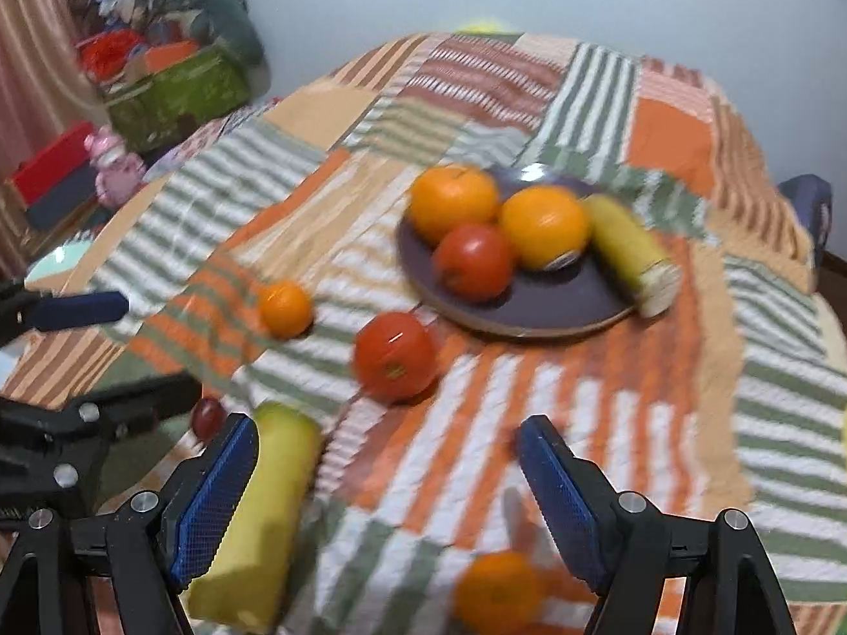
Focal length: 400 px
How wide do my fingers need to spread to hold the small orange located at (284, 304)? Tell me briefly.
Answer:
The width across the small orange located at (284, 304) works out to 35 millimeters.
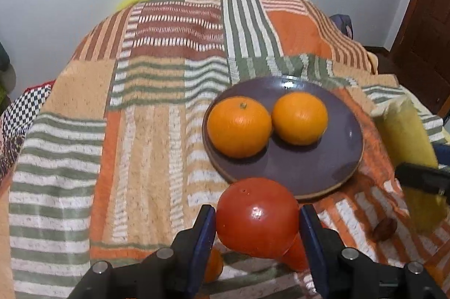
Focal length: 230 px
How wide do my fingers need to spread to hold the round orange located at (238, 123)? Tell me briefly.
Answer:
The width across the round orange located at (238, 123) works out to 67 millimeters.
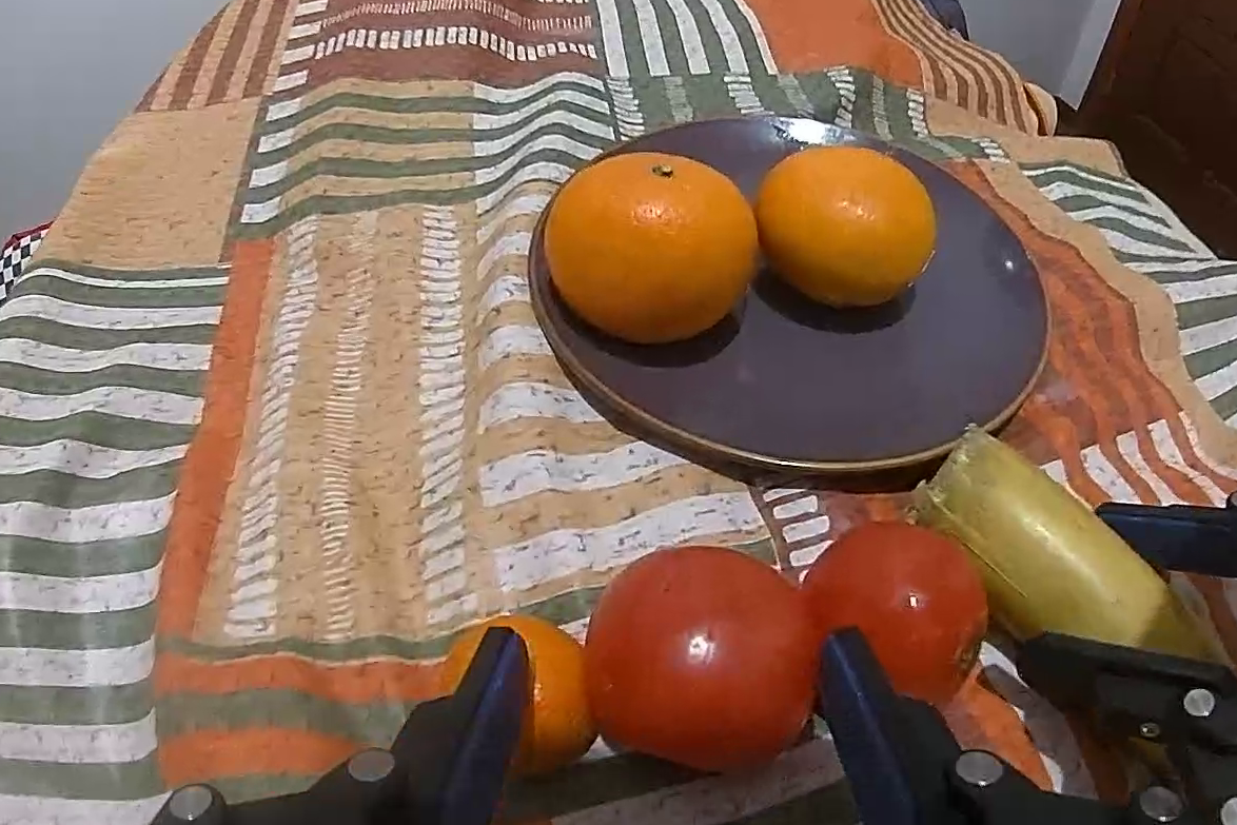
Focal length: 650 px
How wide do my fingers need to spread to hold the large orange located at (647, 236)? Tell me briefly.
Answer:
The width across the large orange located at (647, 236) works out to 66 millimeters.
